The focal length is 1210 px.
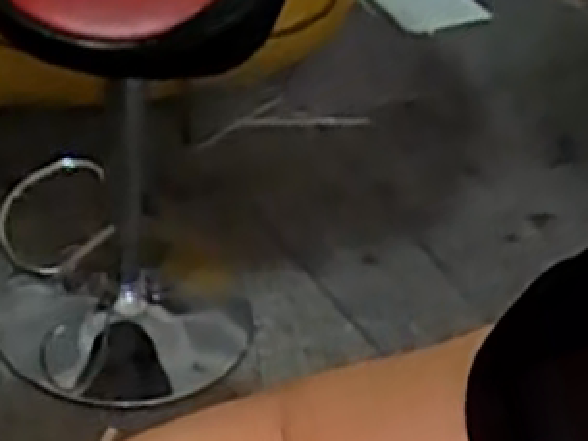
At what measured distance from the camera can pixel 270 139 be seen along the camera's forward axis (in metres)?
2.226

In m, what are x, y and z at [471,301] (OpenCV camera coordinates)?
(0.266, 0.125, 1.892)

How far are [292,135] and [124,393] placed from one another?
0.739 m

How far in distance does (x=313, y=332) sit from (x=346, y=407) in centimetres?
143.4

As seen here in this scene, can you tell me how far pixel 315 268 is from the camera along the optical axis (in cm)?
200.6

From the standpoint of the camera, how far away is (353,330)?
1.800m

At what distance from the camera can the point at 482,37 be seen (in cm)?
262.3

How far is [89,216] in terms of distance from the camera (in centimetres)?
174.5

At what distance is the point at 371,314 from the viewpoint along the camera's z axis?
1.834 metres

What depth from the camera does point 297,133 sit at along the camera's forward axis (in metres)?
2.255

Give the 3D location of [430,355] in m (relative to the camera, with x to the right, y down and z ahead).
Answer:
(0.042, 0.042, 0.386)

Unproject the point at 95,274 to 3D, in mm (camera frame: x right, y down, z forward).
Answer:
(-296, 80, 1790)

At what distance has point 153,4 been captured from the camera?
161.2 cm

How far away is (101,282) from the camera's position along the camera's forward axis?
5.952ft
